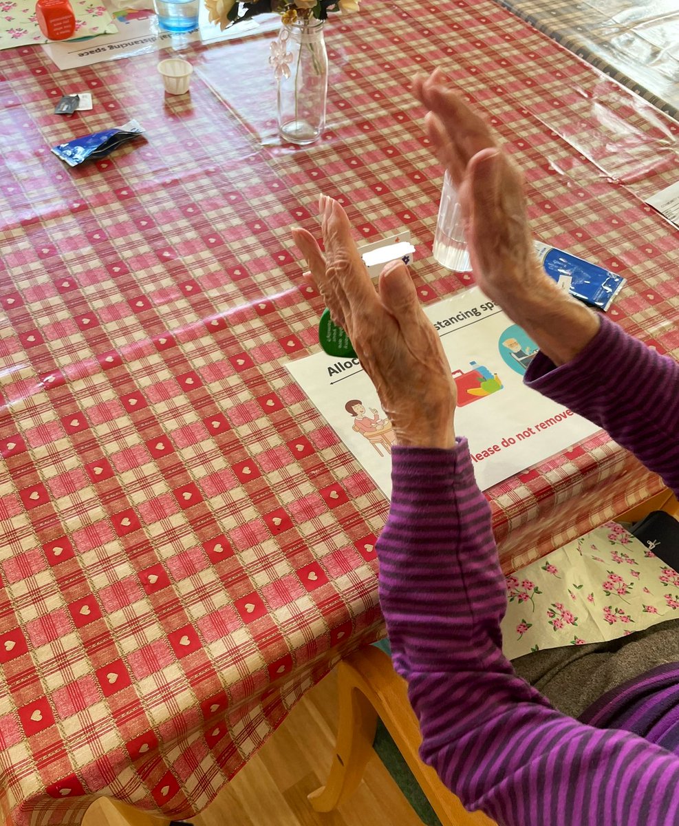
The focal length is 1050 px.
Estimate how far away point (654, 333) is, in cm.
97.7
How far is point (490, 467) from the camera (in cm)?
88.0
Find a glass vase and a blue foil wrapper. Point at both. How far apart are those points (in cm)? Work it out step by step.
Glass vase: pixel (300, 80), depth: about 106.8 cm
Blue foil wrapper: pixel (97, 144), depth: about 105.7 cm
Gap across the image: about 21.5 cm
Depth gap = 106.8 - 105.7 = 1.1 cm
Straight-line distance = sqrt(gap across the image^2 + depth gap^2) = sqrt(21.5^2 + 1.1^2) = 21.5 cm
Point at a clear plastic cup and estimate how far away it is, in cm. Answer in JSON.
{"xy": [450, 231], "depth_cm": 99.2}
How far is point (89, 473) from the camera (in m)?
0.846
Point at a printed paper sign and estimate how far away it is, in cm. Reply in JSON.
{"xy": [481, 396], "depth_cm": 91.8}
